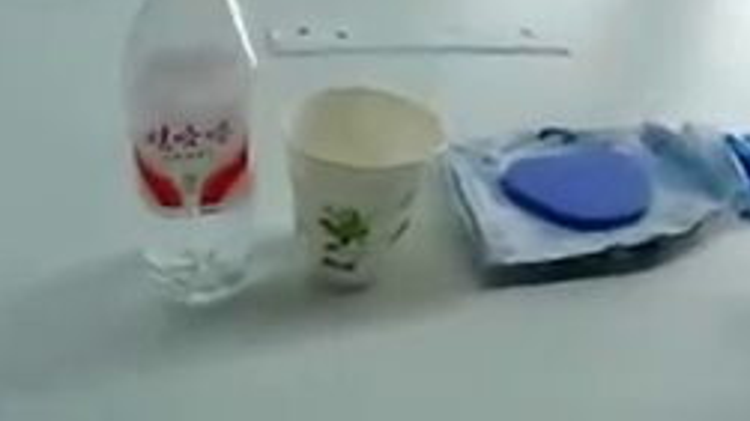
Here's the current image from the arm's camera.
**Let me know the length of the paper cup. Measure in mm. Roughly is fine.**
94

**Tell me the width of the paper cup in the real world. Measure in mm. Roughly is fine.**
59

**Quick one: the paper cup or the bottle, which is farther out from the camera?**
paper cup

